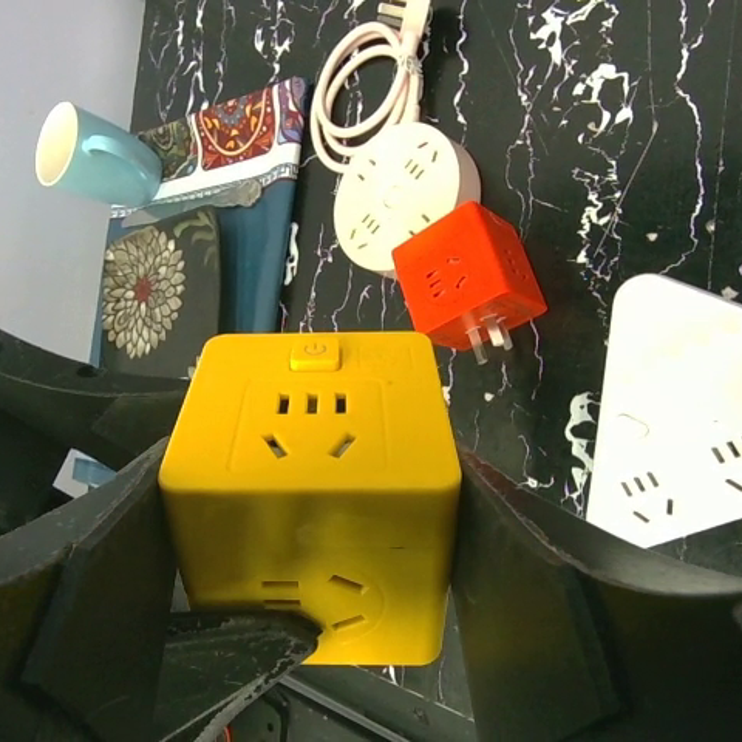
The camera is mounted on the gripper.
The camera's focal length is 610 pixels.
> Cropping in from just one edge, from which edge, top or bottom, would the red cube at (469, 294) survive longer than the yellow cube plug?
bottom
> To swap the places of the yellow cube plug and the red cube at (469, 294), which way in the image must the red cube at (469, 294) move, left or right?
left
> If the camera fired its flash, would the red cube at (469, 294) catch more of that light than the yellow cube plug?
no
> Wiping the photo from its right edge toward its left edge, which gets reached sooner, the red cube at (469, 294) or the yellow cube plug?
the red cube
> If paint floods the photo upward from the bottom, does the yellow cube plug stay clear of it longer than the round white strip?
no
